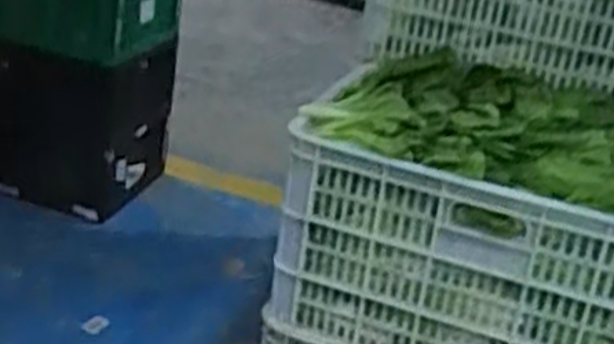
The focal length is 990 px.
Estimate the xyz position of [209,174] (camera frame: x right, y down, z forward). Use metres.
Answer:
(-0.261, 0.006, 2.651)

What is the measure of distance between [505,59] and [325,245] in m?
0.447

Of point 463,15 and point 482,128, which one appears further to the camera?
point 463,15

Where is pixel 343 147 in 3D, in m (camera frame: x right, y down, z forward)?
(0.048, -0.032, 1.318)

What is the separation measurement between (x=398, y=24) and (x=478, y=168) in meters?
0.429

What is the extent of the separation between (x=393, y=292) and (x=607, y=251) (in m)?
0.294

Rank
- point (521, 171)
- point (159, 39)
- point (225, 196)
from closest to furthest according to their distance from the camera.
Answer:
point (521, 171)
point (159, 39)
point (225, 196)

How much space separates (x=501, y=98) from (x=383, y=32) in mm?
308

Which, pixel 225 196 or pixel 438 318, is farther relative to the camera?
pixel 225 196

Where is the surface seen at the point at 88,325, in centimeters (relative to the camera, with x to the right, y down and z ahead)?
(-45.2, 31.8, 202.8)

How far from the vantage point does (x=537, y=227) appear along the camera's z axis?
1262mm

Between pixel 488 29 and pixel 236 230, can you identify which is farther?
pixel 236 230

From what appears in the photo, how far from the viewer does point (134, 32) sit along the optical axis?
7.428 ft

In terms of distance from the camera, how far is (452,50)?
1601 millimetres

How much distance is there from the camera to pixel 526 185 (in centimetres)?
126.6

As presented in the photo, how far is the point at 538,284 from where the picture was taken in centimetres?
129.4

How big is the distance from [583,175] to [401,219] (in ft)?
0.787

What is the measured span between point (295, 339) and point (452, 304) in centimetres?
24.5

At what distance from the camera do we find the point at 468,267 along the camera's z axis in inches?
52.14

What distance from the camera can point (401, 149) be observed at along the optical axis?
130.6 cm

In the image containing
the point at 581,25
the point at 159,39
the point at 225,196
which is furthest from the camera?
the point at 225,196

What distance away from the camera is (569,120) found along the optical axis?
1.349 m

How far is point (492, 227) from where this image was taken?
4.224 ft
